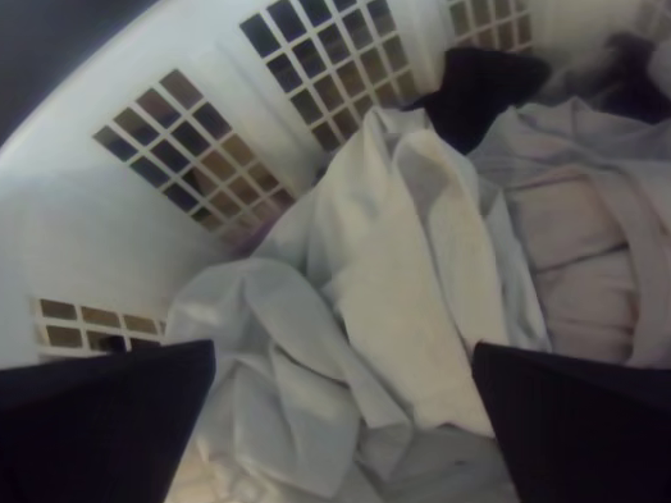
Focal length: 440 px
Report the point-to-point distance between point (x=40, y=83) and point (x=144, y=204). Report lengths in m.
0.13m
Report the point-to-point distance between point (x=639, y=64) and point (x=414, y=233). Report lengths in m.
0.26m
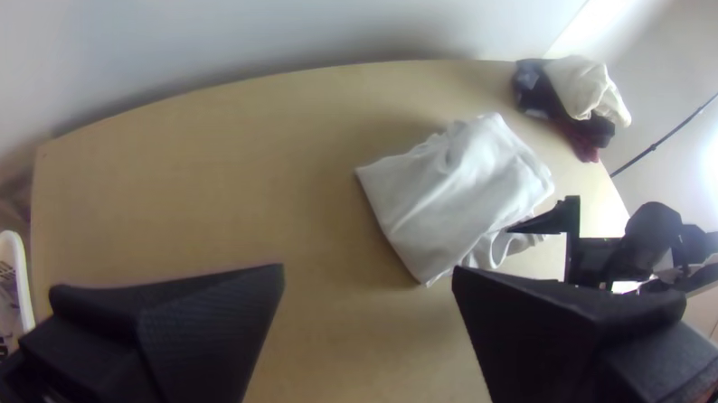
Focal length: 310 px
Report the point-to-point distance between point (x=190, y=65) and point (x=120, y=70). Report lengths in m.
0.14m
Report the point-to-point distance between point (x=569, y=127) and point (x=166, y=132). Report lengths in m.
0.83m
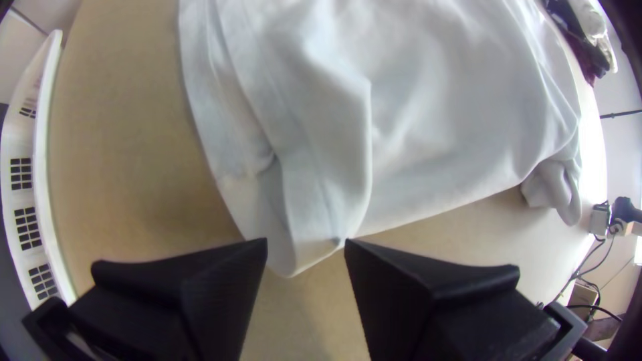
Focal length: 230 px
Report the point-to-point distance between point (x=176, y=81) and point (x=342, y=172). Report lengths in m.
0.14m
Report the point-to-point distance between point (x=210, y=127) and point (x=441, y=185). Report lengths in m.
0.17m
